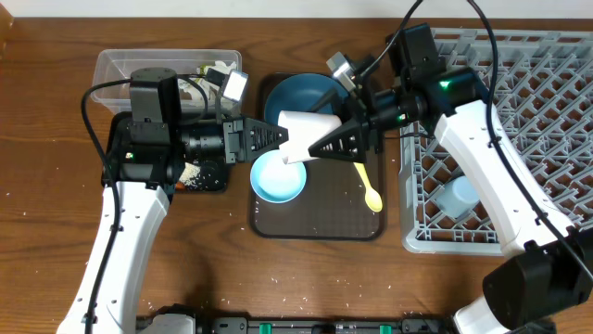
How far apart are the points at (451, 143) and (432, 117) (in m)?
0.04
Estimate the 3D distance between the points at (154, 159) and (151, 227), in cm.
8.1
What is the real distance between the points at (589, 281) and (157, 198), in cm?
47.5
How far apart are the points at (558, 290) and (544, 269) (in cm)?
7.2
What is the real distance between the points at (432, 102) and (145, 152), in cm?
35.0
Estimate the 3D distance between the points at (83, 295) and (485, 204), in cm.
44.1
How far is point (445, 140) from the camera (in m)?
0.52
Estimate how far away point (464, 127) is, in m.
0.49
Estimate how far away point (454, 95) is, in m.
0.51
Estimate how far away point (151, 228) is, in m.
0.49
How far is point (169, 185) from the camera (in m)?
0.53
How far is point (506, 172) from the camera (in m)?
0.46
